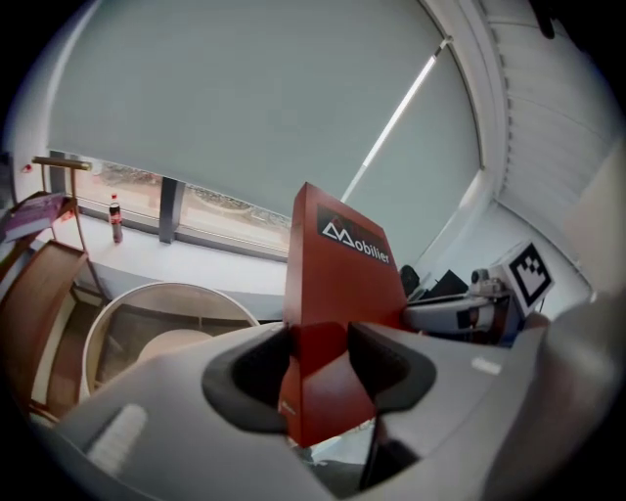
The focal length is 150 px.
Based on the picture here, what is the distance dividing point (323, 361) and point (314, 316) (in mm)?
33

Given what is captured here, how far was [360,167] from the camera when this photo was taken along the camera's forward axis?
718mm

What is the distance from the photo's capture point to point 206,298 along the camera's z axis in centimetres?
51.4

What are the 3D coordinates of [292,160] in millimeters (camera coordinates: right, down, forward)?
(-109, -396, 584)

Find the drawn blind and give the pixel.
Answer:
(245, 108)

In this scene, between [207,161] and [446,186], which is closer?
[207,161]

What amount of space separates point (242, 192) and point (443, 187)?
1696 millimetres

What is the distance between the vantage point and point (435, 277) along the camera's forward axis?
79.15 inches

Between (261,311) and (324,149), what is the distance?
0.929 m

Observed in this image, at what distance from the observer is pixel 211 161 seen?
0.455 metres

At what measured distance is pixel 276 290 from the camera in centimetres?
79.3

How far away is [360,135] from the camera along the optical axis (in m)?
0.606

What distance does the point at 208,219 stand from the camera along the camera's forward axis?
77.3 cm

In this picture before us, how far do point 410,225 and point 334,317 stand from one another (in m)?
1.471

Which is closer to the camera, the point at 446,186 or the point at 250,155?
the point at 250,155

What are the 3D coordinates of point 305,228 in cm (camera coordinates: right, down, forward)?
(-1.0, -1.9, 12.4)

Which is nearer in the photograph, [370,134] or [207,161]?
[207,161]

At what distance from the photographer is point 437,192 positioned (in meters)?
1.120
